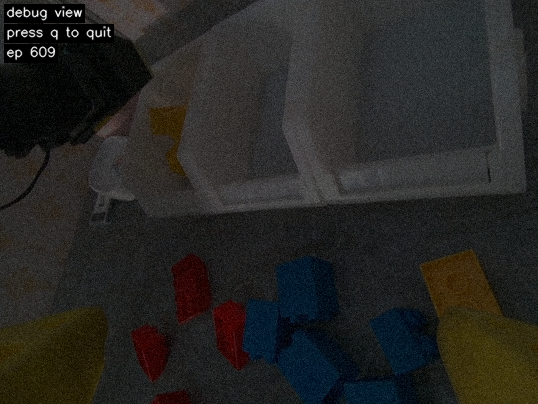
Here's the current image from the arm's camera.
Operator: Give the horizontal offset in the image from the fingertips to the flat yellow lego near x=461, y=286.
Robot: right: 11.1 centimetres
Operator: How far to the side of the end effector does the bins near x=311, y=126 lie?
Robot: right: 2.6 centimetres
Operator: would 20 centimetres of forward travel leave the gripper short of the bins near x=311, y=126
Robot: no
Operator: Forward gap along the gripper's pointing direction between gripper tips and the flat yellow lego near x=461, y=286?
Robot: 8.2 centimetres
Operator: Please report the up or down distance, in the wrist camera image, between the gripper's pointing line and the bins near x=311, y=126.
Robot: up: 2.0 centimetres
